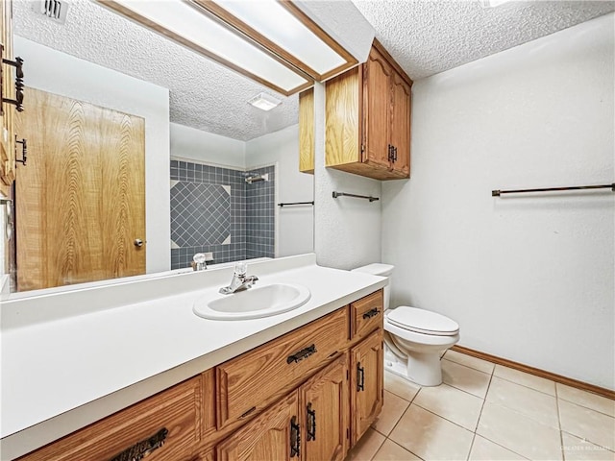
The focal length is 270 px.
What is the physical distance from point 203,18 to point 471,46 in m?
1.76

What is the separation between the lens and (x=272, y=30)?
128 cm

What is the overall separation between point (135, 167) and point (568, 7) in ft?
7.96

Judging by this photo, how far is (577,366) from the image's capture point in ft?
5.59

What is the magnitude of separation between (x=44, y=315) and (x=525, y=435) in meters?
2.12

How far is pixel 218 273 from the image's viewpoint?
124cm

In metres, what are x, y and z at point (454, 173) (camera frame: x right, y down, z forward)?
(1.18, -0.46, 2.14)

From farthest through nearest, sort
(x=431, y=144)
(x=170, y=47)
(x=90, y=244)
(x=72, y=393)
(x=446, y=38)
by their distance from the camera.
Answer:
1. (x=431, y=144)
2. (x=446, y=38)
3. (x=170, y=47)
4. (x=90, y=244)
5. (x=72, y=393)

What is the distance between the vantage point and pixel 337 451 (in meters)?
1.08

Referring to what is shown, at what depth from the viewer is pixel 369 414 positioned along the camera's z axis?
4.20 feet

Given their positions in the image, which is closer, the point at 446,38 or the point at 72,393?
the point at 72,393

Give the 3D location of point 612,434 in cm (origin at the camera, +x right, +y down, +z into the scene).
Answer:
(154, 103, 133)

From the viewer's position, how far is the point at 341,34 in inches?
53.0

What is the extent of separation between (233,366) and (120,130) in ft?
3.05

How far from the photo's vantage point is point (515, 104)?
1.87 m

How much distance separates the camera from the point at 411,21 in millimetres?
1563

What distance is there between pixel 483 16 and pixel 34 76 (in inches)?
84.8

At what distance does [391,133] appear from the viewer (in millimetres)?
2021

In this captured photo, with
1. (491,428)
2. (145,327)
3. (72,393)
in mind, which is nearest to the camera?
(72,393)

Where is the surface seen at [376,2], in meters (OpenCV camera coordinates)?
(0.37, -1.23, 1.43)

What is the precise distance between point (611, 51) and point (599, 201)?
88 centimetres

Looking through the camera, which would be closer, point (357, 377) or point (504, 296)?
point (357, 377)

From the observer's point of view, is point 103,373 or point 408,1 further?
point 408,1
